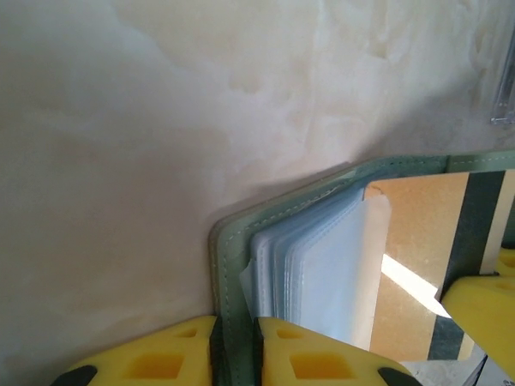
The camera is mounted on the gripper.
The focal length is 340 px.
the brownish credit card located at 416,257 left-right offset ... 6.6 centimetres right.
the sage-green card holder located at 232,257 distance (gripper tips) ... 2.3 centimetres.
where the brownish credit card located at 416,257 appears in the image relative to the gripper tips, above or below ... Above.
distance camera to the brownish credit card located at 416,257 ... 12.4 centimetres.
